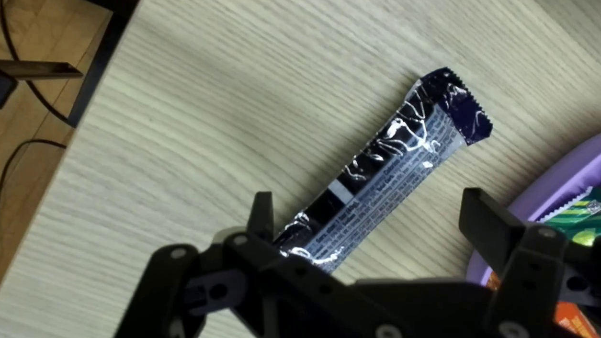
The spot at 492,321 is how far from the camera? By my estimate, the spot at 492,321 is 7.3 centimeters from the camera.
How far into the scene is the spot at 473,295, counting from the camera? The spot at 473,295 appears at a camera distance of 9.2 centimeters.
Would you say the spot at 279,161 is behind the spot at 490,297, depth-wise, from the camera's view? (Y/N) Y
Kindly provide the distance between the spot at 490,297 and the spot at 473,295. Straight-line distance, the spot at 490,297 to the spot at 473,295: 0.4 centimeters.
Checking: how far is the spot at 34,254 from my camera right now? From the viewpoint of this photo, the spot at 34,254 is 18.3 centimeters away.
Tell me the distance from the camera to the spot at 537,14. The spot at 537,14 sits 18.8 centimeters from the camera.
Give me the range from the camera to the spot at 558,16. The estimated depth of the spot at 558,16 from the camera is 19.0 centimeters.
